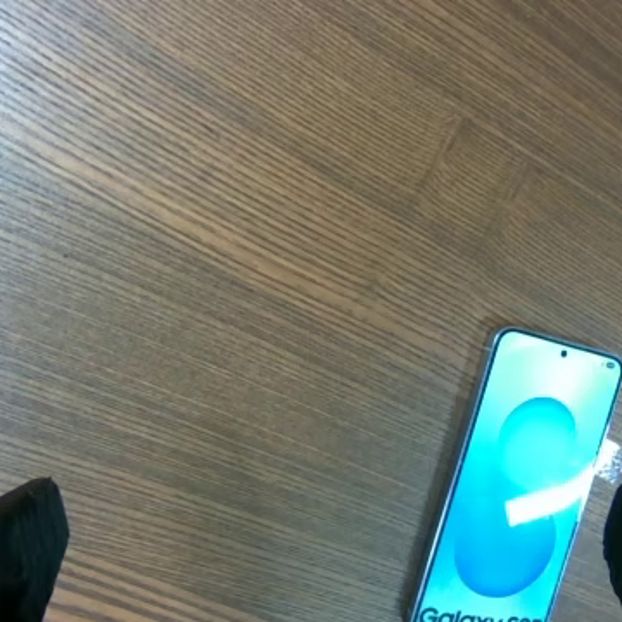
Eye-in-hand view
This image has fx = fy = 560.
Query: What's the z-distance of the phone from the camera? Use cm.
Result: 25.1 cm.
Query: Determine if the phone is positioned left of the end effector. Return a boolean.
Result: False
